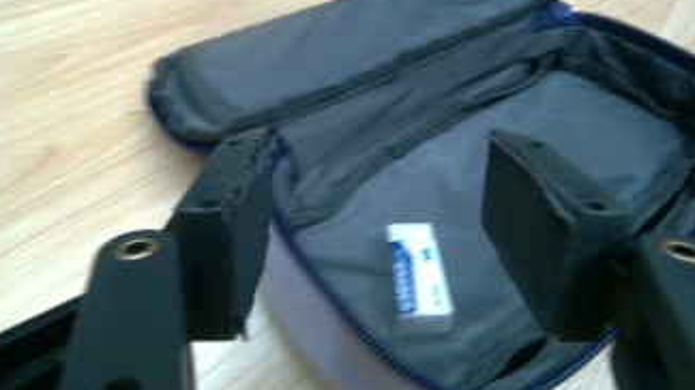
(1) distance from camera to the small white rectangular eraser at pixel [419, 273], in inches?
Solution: 6.6 inches
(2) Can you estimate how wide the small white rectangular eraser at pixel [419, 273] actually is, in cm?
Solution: 1.9 centimetres
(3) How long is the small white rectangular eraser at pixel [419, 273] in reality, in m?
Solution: 0.040 metres
